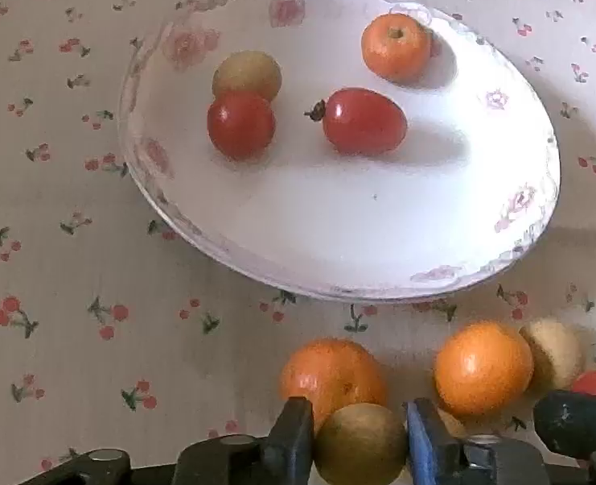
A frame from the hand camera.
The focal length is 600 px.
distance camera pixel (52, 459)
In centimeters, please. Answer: I'd say 18.1 centimeters.
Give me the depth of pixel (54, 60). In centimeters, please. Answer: Roughly 28.5 centimeters from the viewpoint.
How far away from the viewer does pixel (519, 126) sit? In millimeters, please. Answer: Maybe 262 millimeters.
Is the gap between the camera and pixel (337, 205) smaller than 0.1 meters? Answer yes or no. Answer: no
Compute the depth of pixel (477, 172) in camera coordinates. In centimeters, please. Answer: 26.3 centimeters.
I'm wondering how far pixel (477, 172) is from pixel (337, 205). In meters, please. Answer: I'd say 0.069 meters.
